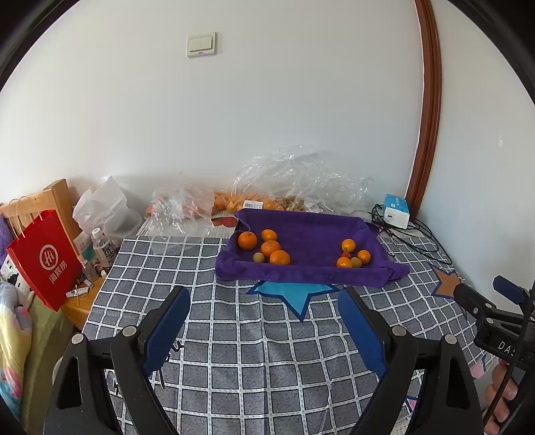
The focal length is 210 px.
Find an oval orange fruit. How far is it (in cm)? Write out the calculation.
Position in the image: (279, 257)
Endpoints: (269, 257), (290, 257)
Size in pixels = 290 − 269 = 21 px
Actual size ≈ 4.0 cm
Depth = focal length × actual size / size in pixels = 210 × 4.0 / 21 = 40.0 cm
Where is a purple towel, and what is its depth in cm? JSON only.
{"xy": [313, 237], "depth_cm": 49.6}
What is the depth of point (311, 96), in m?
0.51
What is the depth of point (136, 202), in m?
0.66
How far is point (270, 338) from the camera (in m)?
0.28
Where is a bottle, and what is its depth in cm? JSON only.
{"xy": [104, 250], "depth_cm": 44.2}
